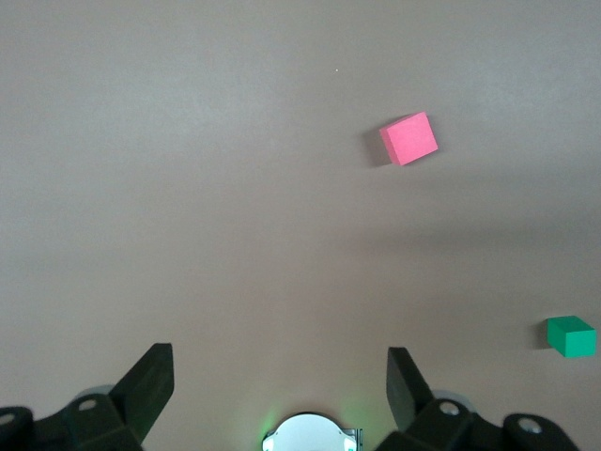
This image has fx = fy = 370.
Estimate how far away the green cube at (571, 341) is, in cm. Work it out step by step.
Actual span ≈ 7.3 cm
Edges: (571, 316), (571, 357)
Span in pixels = 357 - 316 = 41 px
Depth = focal length · actual span / span in pixels = 370 · 7.3 / 41 = 65.9 cm
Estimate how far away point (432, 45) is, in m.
0.550
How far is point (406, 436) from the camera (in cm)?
8.7
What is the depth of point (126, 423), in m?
0.116
